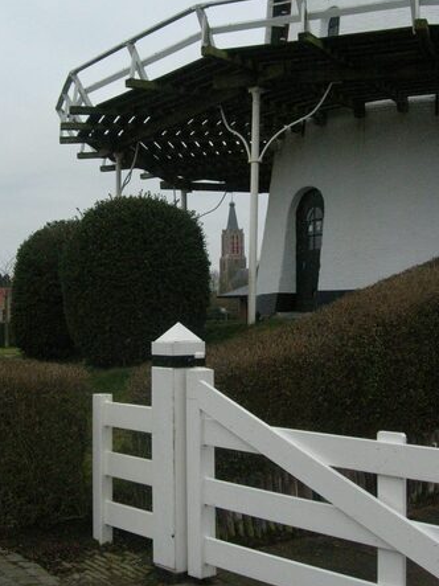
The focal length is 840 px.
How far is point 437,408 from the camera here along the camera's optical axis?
792cm

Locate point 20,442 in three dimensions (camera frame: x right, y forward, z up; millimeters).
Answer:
(-1422, 6044, -1066)

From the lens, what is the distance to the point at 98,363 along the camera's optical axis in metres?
13.8

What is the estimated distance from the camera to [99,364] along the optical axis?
13.8 metres

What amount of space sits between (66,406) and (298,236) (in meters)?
12.1

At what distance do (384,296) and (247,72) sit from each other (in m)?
7.42

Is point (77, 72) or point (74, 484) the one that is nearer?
point (74, 484)

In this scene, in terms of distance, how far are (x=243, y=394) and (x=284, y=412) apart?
1.36 feet

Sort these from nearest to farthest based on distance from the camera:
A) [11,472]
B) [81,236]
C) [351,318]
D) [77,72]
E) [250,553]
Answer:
[250,553], [11,472], [351,318], [81,236], [77,72]

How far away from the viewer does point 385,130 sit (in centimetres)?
1571

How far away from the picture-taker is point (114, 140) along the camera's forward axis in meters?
18.5

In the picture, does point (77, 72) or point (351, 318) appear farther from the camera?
point (77, 72)

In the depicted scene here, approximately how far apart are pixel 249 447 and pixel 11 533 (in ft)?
8.07

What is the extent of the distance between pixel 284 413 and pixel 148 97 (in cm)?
1037

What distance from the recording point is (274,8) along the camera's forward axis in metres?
19.3

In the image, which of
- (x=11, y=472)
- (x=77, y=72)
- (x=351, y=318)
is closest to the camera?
(x=11, y=472)

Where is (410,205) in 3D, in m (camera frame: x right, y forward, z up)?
(3.49, 15.29, 1.59)

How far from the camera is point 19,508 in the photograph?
6.11 meters

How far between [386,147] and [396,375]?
29.9 feet

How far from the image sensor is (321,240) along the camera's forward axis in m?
16.9

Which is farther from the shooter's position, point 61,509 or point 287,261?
point 287,261

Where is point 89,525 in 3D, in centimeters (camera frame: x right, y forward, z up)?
(-99, 643, -176)

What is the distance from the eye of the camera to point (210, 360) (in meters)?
6.45
